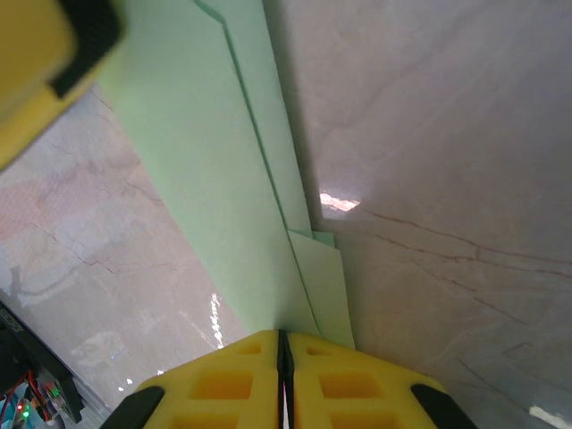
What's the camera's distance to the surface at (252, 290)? ~9.0 centimeters.
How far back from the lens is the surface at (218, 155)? ~7.7 centimeters.
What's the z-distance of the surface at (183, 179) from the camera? ~8.8 centimeters.
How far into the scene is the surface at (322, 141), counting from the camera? ~6.3 centimeters.
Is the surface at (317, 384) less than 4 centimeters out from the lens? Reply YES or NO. NO.
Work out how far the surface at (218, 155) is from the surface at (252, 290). ~3.6 centimeters.
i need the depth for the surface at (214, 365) ~7.0 centimeters.
